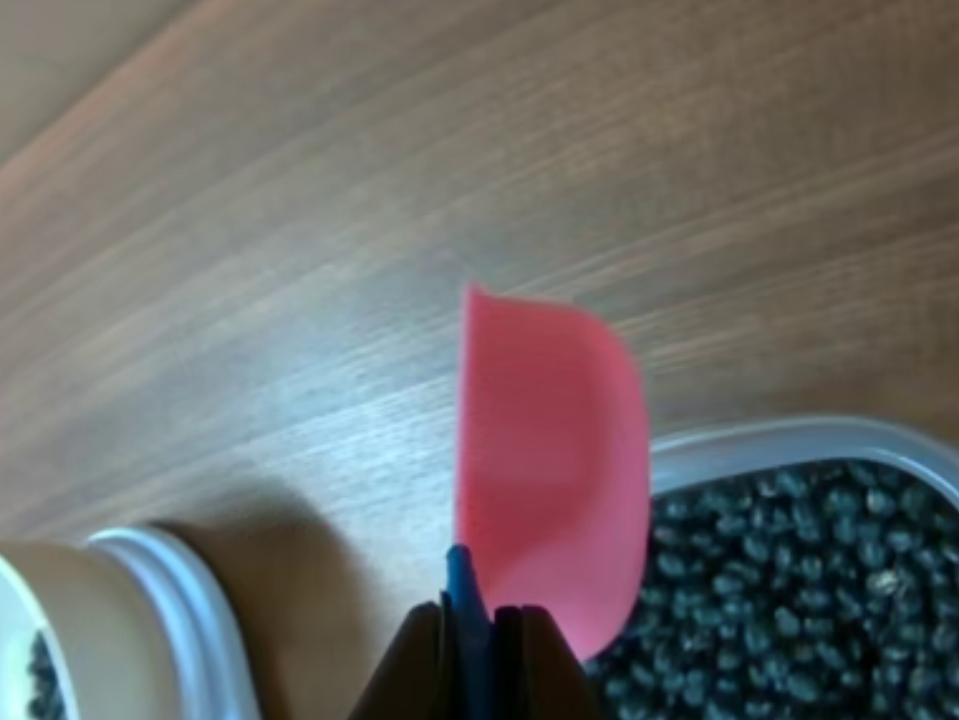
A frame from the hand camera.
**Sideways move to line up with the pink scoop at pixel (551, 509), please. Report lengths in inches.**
0.4 inches to the right.

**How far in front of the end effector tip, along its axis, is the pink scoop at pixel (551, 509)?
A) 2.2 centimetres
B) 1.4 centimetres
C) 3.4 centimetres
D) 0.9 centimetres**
C

